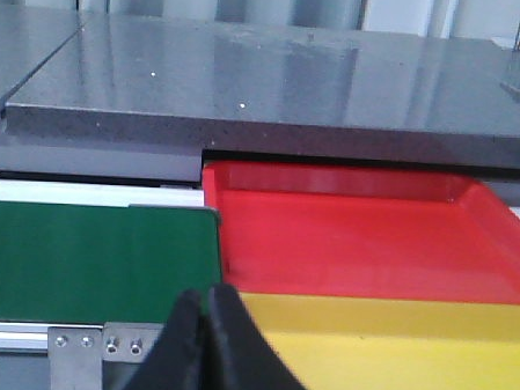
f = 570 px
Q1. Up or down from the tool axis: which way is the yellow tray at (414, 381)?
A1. down

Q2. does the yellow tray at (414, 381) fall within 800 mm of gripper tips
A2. yep

